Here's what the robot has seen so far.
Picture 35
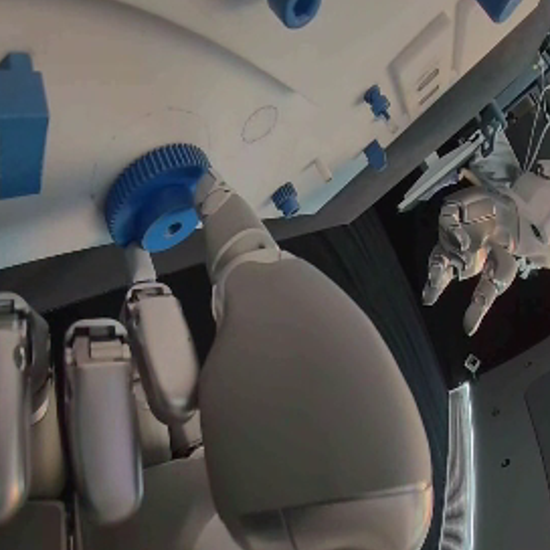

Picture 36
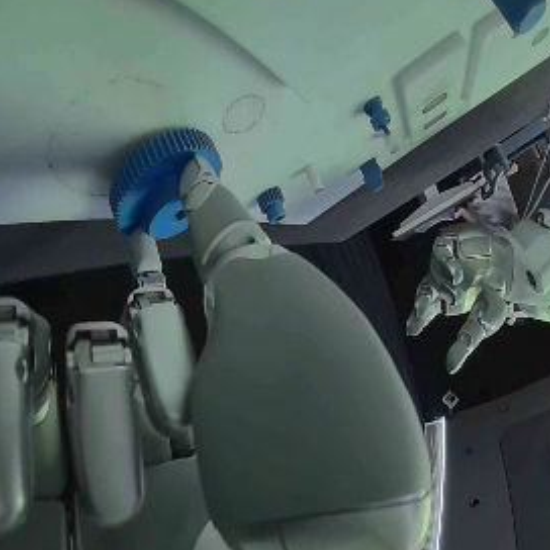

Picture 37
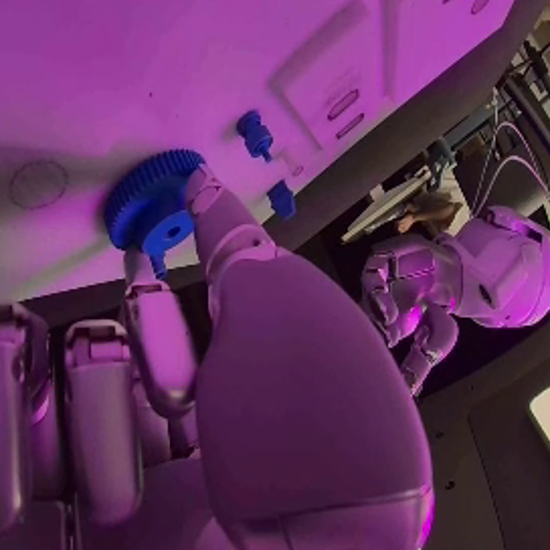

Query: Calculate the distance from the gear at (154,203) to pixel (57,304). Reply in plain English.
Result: ~11.9cm
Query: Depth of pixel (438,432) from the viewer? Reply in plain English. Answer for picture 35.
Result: About 182.3cm from the camera.
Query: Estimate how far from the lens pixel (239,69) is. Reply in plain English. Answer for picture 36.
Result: It's about 10.5cm away.
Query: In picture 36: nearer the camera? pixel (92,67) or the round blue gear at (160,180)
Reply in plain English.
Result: Pixel (92,67), by the look of it.
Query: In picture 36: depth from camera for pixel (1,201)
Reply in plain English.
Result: That's 8.0cm.
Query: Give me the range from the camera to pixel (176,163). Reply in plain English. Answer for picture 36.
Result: It's about 11.4cm away.
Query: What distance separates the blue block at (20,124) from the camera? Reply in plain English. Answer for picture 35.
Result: The blue block at (20,124) sits about 3.8cm away.
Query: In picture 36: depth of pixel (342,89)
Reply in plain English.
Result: That's 15.1cm.
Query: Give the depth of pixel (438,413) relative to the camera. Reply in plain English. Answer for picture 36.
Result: Maybe 256.2cm.
